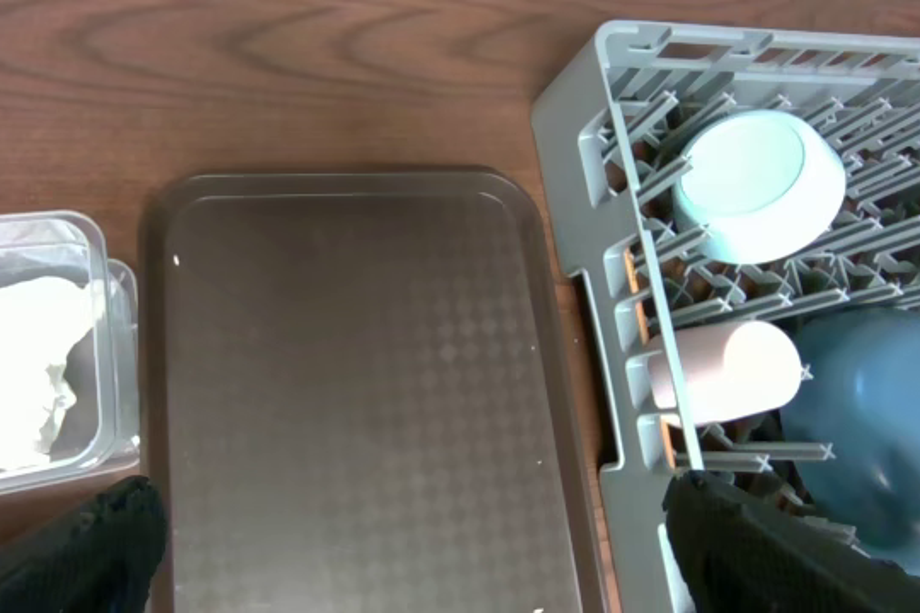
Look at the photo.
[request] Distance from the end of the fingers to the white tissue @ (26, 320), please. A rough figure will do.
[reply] ~33 centimetres
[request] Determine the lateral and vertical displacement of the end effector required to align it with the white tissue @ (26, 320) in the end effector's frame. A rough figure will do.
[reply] 23 centimetres to the left, 8 centimetres down
